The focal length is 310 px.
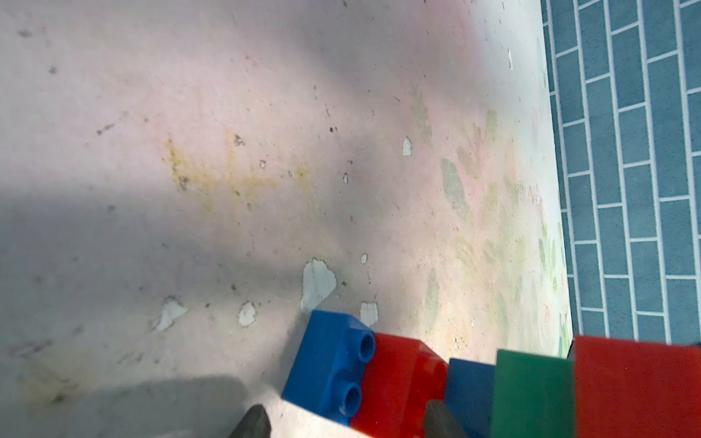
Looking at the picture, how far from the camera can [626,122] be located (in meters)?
0.576

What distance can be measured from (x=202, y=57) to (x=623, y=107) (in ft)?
2.407

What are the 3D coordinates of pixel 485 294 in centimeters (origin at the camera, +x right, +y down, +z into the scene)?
(10.6, 5.7, 24.6)

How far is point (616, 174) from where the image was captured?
59.5 cm

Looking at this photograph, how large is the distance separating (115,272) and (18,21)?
51 mm

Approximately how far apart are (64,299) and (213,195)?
3.9 cm

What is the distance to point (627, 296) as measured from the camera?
61.4cm

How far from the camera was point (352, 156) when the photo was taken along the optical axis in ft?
0.447

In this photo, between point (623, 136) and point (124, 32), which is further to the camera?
point (623, 136)

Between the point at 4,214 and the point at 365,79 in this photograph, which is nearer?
the point at 4,214

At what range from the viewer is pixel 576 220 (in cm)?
64.8

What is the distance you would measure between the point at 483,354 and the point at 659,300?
58.7 centimetres

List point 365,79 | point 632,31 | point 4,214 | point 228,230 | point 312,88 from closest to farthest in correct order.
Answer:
1. point 4,214
2. point 228,230
3. point 312,88
4. point 365,79
5. point 632,31

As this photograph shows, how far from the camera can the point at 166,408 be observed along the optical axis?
76mm

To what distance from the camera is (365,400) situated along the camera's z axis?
99mm

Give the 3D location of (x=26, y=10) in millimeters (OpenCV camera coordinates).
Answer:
(-66, -40, 64)

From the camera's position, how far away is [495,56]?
12.30 inches

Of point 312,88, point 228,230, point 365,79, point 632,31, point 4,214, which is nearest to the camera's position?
point 4,214

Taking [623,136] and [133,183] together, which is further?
[623,136]

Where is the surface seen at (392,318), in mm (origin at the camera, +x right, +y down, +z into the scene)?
(20, 45, 150)

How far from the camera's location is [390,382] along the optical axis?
0.098 meters

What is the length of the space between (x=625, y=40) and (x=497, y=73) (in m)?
0.441

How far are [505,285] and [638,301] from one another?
52.6cm
